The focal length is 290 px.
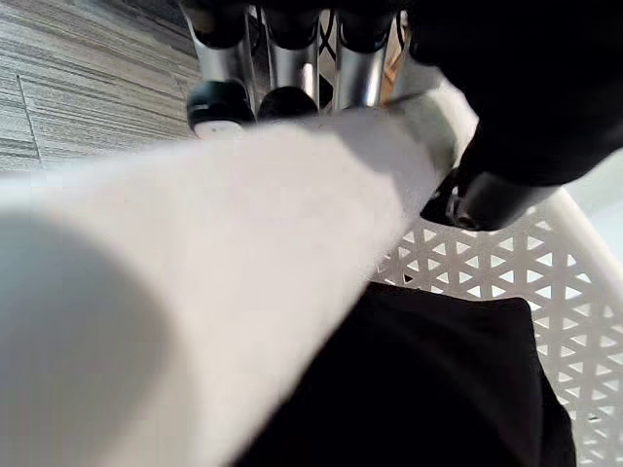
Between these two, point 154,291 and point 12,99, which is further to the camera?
point 12,99

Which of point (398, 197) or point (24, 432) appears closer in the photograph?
point (24, 432)

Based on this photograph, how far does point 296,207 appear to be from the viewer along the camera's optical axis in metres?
0.071

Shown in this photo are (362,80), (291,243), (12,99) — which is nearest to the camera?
(291,243)

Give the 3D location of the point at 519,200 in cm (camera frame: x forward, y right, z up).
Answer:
(7.2, 4.9, 1.0)

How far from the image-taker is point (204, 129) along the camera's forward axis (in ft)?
0.327

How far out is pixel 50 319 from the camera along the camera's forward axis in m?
0.041

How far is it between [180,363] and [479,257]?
0.436 feet

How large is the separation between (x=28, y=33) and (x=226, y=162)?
3.595ft

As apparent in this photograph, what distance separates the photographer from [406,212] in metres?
0.091

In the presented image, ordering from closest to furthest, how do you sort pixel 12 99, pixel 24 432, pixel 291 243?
1. pixel 24 432
2. pixel 291 243
3. pixel 12 99

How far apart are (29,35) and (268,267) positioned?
110.8 centimetres

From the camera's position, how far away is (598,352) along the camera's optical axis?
0.131 m

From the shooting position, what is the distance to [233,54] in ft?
0.322

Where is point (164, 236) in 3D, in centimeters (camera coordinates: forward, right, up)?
(5.6, -2.9, 0.1)

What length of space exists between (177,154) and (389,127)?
6.1cm

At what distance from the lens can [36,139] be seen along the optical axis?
588 millimetres

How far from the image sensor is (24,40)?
0.705 metres

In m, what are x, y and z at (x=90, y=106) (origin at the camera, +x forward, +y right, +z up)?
(0.736, -0.573, 0.336)

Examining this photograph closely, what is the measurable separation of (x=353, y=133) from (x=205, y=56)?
0.058m

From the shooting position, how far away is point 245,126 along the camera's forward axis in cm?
9.6

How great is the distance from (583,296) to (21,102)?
935 millimetres

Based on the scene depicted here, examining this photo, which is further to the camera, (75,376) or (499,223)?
(499,223)
